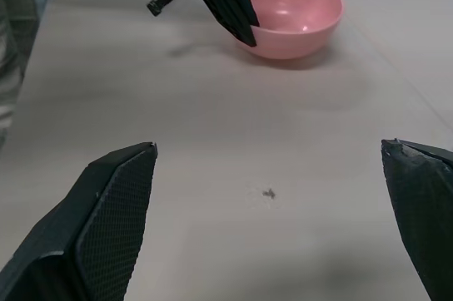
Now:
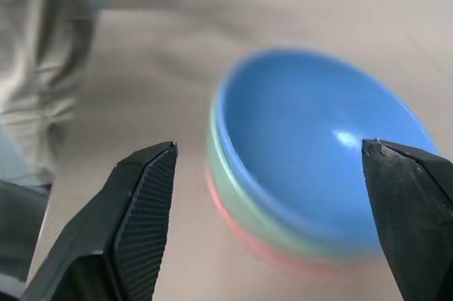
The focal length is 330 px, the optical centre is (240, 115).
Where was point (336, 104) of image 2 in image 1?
moved
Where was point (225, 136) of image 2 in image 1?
moved
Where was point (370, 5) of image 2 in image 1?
hidden
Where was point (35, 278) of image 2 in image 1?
on the gripper
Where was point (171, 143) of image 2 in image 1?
on the gripper
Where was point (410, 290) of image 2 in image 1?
on the gripper
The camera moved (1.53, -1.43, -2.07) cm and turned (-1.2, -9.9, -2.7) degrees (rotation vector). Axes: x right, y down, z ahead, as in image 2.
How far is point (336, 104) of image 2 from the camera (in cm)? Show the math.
Match in image 1: it moved, so can't triangulate
Depth ≈ 23.8 cm
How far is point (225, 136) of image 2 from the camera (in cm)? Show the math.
Match in image 1: it moved, so can't triangulate
Depth ≈ 16.7 cm
